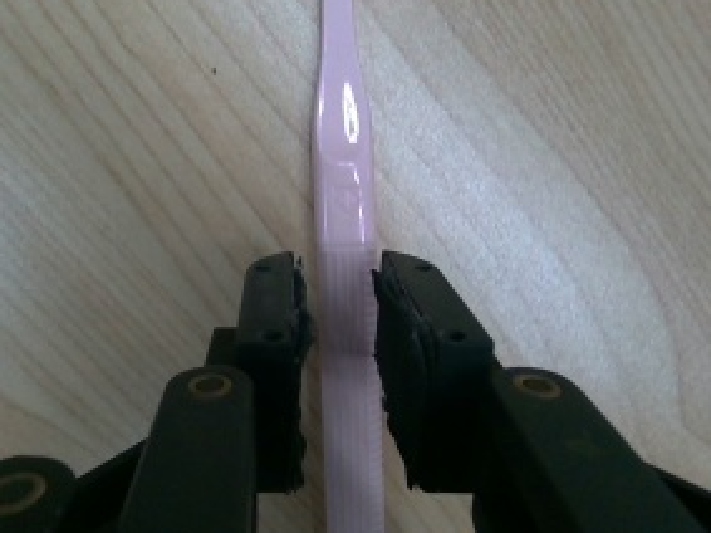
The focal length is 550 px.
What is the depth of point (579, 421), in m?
0.063
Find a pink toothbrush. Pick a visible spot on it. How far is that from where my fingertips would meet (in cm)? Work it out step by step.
Where the fingertips would meet: at (333, 297), depth ≈ 11.2 cm
Pink toothbrush: at (342, 142), depth ≈ 11.6 cm
Ahead = object depth − fingertip depth = 11.6 − 11.2 = 0.4 cm
Right of the fingertips ≈ 0.2 cm
Down from the fingertips ≈ -3.3 cm
Total distance = √(ahead² + right² + down²) = √(0.4² + 0.2² + (-3.3)²) = 3.3 cm
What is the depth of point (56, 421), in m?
0.126
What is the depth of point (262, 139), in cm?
11.8
